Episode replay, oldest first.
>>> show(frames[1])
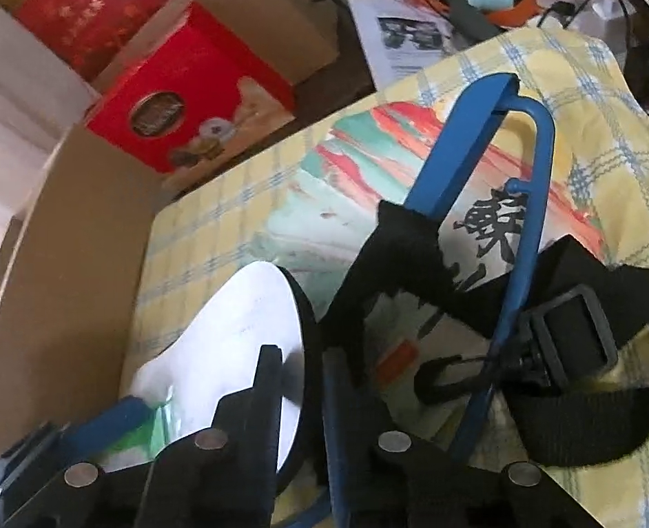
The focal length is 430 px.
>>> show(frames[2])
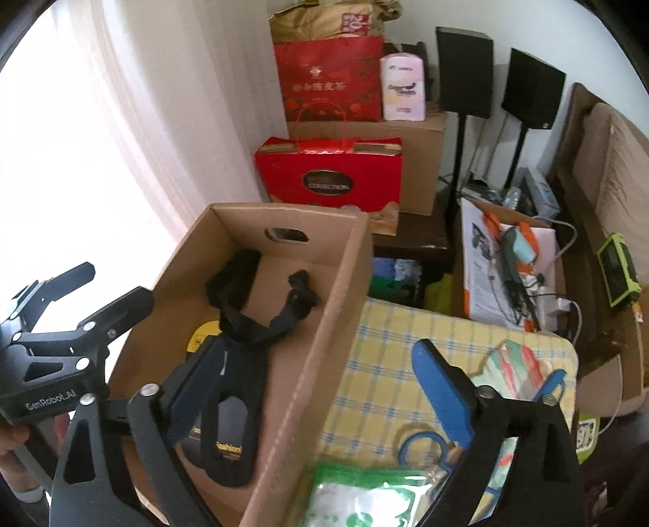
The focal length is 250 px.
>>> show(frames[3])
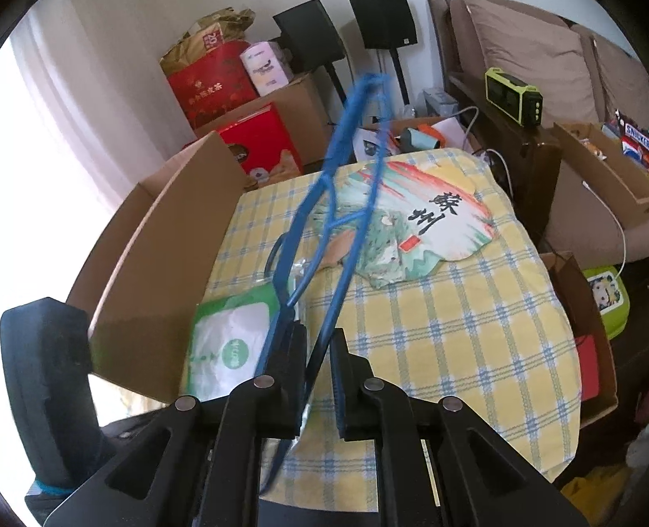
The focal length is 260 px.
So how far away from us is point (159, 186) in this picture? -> It's roughly 43.7 centimeters from the lens.
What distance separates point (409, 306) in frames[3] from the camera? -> The camera is 20.2 centimeters from point (409, 306) in frames[3].
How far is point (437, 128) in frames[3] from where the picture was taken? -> It's roughly 63.8 centimeters from the lens.
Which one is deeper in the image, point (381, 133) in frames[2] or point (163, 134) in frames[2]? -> I think point (381, 133) in frames[2].
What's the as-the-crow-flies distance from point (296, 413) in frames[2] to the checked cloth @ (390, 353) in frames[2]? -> It's about 16.5 centimeters.
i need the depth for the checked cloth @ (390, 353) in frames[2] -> Roughly 28.8 centimeters from the viewpoint.
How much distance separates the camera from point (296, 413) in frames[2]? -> Somewhere near 16.1 centimeters.
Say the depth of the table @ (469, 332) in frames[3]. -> I'd say 17.1 centimeters.
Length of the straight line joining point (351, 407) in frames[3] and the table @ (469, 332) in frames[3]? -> Approximately 14.5 centimeters.
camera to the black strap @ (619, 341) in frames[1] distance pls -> It's about 11.6 centimeters away.
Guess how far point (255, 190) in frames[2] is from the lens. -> Close to 46.9 centimeters.
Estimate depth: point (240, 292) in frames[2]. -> It's about 36.9 centimeters away.
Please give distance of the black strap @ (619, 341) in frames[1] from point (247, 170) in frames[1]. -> About 27.7 centimeters, straight-line.
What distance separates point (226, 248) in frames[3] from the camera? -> About 33.7 centimeters from the camera.
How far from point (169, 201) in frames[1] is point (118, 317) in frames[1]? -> That's roughly 13.9 centimeters.
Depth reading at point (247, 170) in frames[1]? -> 32.0 centimeters or so.
